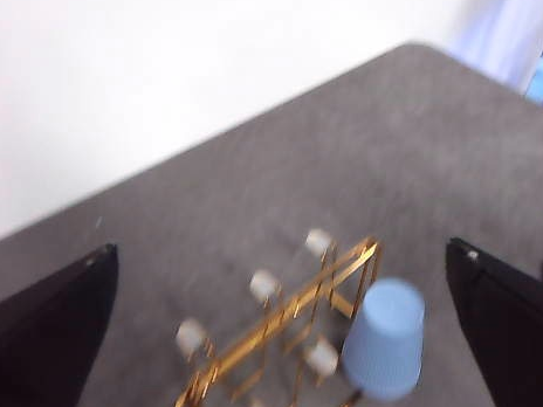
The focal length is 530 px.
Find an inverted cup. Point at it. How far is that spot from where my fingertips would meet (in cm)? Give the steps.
Where the fingertips would meet: at (282, 258), depth ≈ 13.3 cm
Inverted cup: at (384, 340), depth ≈ 49.4 cm
Ahead = object depth - fingertip depth = 49.4 - 13.3 = 36.1 cm
Right of the fingertips ≈ 9.4 cm
Down from the fingertips ≈ 14.9 cm
Straight-line distance = sqrt(ahead^2 + right^2 + down^2) = sqrt(36.1^2 + 9.4^2 + 14.9^2) = 40.2 cm
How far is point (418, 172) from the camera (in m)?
0.855
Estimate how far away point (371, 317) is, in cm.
50.1
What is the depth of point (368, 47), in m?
1.070
